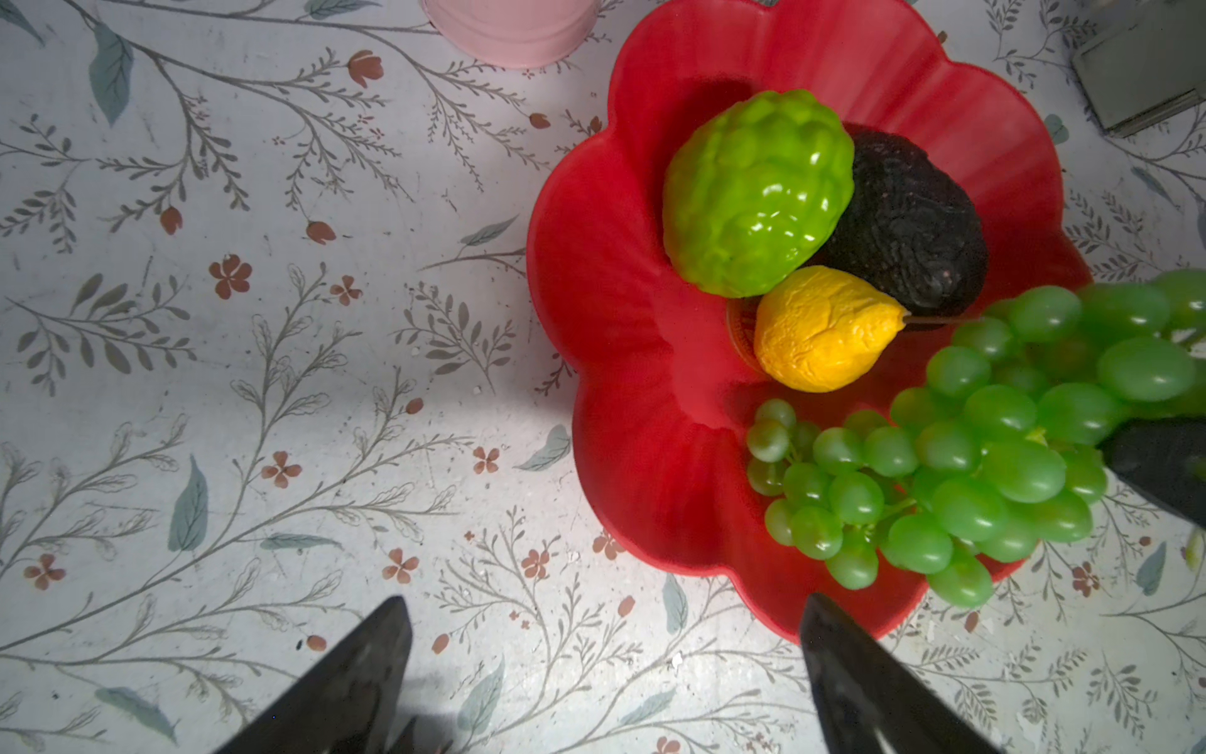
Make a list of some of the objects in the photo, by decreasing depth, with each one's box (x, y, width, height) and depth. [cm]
1. red flower-shaped bowl: [528, 0, 562, 638]; 20.3 cm
2. black avocado: [812, 130, 176, 186]; 17.6 cm

